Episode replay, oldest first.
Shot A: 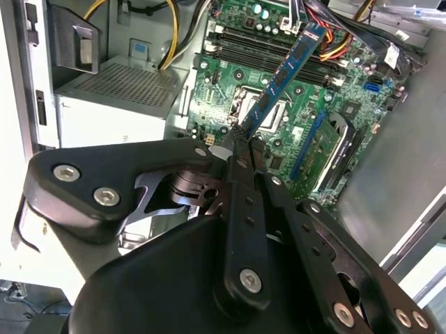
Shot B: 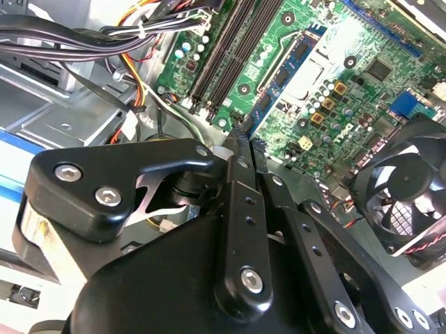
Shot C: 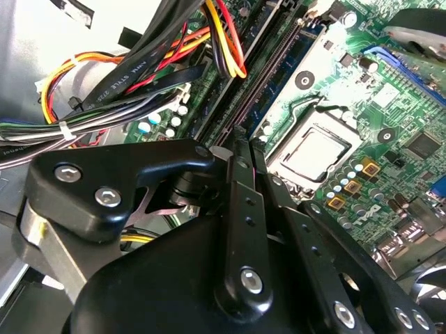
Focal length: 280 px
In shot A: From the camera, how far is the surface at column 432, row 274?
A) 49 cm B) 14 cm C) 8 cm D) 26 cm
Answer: A
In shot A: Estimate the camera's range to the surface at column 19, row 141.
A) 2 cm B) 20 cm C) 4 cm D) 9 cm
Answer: B
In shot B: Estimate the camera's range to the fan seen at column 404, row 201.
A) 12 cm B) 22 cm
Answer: B
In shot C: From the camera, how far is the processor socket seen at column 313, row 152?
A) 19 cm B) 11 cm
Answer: A
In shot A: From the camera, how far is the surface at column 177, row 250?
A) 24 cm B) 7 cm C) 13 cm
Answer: B
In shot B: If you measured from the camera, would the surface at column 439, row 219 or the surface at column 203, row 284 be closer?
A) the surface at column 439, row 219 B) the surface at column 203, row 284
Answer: B
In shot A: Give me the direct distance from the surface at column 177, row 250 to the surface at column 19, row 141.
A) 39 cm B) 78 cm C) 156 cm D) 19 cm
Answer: D
